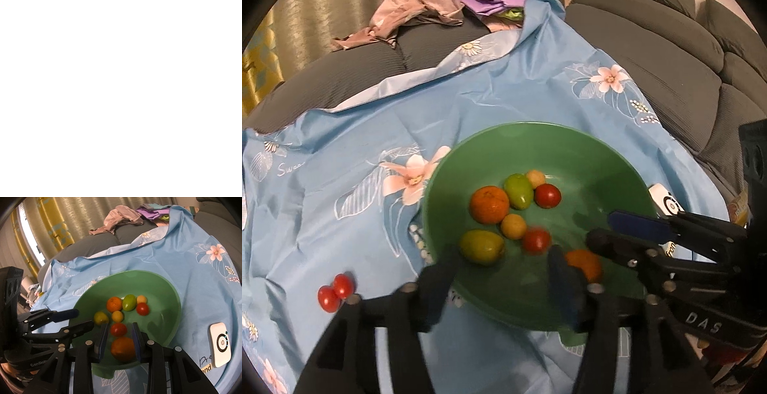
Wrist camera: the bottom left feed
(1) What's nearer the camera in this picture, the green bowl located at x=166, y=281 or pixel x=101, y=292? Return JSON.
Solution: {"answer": "green bowl located at x=166, y=281"}
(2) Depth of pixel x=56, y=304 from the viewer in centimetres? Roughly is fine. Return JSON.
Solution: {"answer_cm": 35}
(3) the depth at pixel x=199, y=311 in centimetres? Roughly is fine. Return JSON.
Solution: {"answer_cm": 16}
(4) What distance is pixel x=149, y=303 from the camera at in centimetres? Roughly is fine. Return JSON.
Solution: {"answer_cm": 21}
